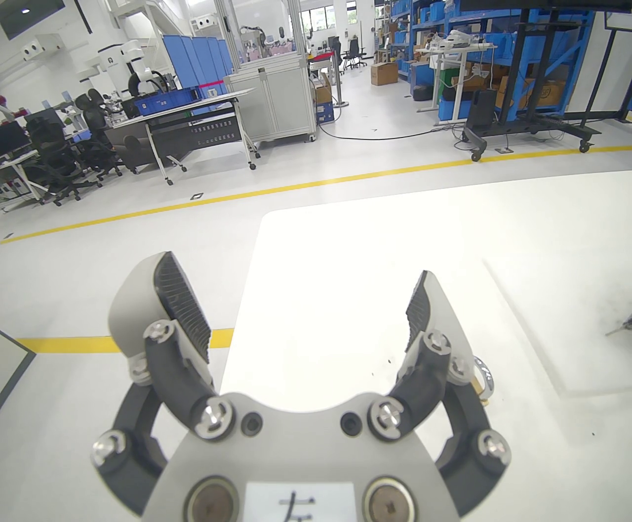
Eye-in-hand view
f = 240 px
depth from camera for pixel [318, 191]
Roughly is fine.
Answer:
2.1 m
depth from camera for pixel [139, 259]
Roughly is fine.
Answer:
1.8 m
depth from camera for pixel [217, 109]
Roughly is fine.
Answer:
2.5 m
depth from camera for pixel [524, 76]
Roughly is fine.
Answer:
2.0 m
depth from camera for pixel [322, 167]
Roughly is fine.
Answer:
2.4 m
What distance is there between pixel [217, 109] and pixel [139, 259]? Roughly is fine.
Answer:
1.8 m
